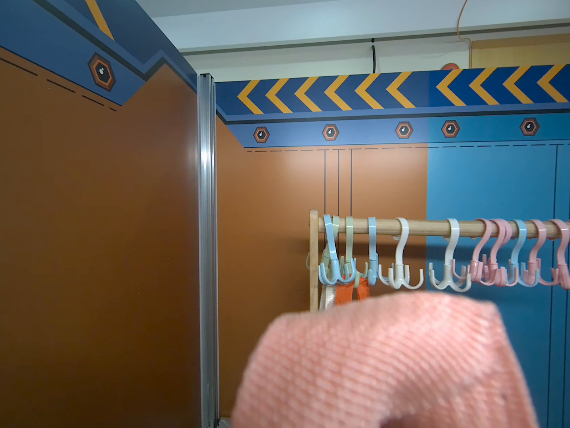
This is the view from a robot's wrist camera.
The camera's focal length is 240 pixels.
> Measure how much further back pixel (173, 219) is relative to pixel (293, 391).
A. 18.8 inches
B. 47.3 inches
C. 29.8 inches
A.
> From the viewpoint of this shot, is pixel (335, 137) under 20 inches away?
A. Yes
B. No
B.
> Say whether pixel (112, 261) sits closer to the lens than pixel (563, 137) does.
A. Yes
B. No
A.
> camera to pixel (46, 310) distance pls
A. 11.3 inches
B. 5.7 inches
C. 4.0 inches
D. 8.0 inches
A.
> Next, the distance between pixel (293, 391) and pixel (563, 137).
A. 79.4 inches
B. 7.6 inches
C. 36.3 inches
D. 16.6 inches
C.
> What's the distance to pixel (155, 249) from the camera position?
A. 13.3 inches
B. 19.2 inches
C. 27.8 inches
B.
